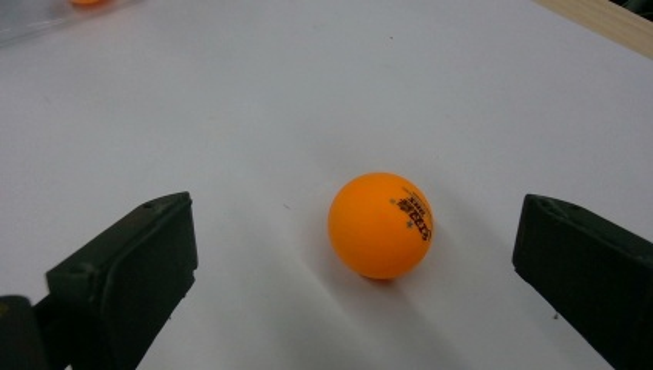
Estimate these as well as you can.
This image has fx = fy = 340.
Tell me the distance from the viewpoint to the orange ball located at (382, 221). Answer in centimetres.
~11.0 cm
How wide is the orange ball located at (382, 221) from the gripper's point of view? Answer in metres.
~0.037 m
